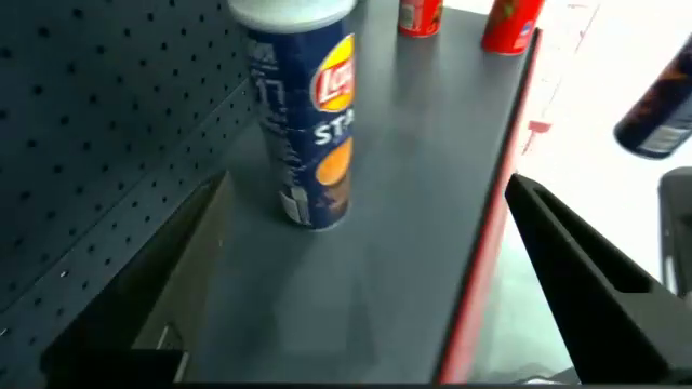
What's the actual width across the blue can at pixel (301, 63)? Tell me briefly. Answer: 6.5cm, roughly.
